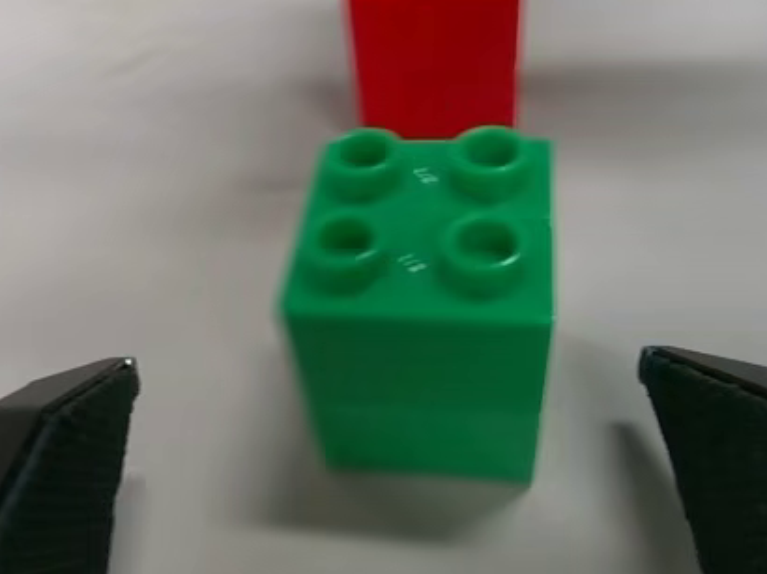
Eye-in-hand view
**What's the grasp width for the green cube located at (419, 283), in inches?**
1.2 in

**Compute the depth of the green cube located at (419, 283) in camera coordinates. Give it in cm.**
8.6 cm

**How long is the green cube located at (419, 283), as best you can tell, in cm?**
4.5 cm

